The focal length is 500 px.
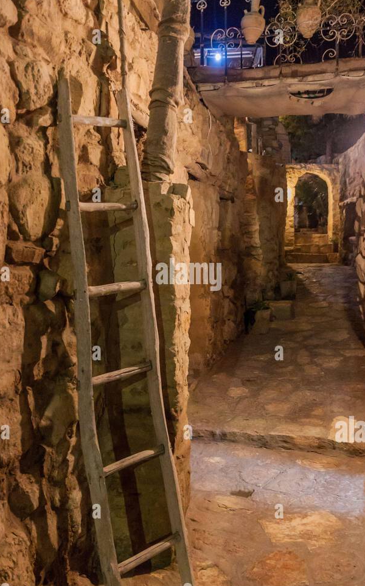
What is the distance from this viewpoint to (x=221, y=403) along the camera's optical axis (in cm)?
547

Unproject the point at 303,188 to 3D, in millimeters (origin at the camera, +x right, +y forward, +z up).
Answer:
(5170, 21346, 4445)

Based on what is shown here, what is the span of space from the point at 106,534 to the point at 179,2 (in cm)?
316

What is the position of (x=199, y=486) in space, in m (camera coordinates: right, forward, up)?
(0.13, 3.85, -1.51)

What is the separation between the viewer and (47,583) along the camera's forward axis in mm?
2148

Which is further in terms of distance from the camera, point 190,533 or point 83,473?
point 190,533

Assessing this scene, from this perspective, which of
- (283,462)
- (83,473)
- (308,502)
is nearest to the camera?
(83,473)

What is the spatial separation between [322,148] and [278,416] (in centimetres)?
1915

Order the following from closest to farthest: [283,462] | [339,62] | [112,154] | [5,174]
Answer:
1. [5,174]
2. [112,154]
3. [283,462]
4. [339,62]

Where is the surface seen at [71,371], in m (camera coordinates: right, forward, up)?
(-0.52, 2.33, -0.37)

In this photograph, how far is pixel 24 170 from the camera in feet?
6.88

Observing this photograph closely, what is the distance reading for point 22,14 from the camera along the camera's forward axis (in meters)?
2.08

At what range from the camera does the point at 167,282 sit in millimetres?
2945

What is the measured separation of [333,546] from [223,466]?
135 cm

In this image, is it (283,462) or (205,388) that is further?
(205,388)

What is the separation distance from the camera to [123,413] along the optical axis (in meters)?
2.78

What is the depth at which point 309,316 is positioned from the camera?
7685 millimetres

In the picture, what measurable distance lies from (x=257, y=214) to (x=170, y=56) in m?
5.13

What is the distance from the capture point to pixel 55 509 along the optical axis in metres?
2.22

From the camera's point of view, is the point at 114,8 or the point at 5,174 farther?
the point at 114,8

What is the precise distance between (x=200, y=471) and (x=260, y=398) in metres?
1.61

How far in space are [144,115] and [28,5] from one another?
141cm

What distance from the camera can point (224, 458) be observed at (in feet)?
14.5
